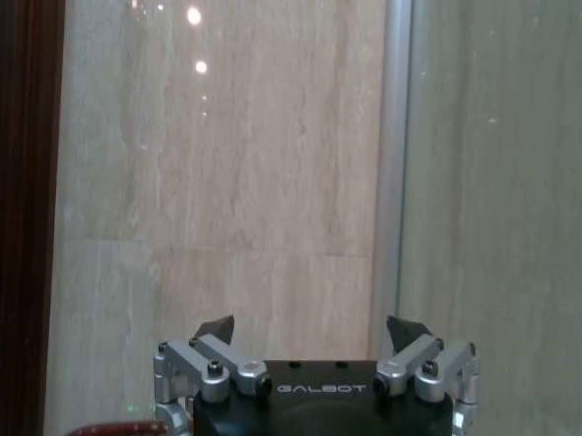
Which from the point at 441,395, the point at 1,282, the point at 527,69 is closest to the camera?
the point at 441,395

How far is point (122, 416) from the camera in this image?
456mm

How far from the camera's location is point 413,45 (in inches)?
19.94

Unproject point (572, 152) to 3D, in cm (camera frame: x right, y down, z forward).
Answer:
(55.1, -9.7, 61.2)

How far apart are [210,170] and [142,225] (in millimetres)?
114

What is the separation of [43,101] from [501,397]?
2.755ft

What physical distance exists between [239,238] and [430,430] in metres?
0.41

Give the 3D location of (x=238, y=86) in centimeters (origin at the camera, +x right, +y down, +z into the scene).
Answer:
(-8.0, -15.1, 48.6)

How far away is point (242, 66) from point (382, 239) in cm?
29.8

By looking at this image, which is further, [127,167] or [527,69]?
[527,69]

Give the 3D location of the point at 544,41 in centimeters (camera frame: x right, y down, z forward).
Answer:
(49.0, -25.6, 60.8)

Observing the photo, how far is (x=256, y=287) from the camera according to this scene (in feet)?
1.63

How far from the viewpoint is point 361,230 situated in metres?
0.53

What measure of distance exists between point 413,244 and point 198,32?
1.402 feet

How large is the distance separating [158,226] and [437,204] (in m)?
0.47

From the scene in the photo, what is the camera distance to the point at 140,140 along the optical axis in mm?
460

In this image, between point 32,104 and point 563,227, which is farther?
point 563,227

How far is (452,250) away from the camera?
57.3cm

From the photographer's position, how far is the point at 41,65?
0.42m

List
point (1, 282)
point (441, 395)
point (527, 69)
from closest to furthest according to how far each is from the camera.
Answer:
point (441, 395), point (1, 282), point (527, 69)

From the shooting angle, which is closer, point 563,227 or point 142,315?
point 142,315

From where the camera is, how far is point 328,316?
0.52 m

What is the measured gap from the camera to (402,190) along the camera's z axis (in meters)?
0.51
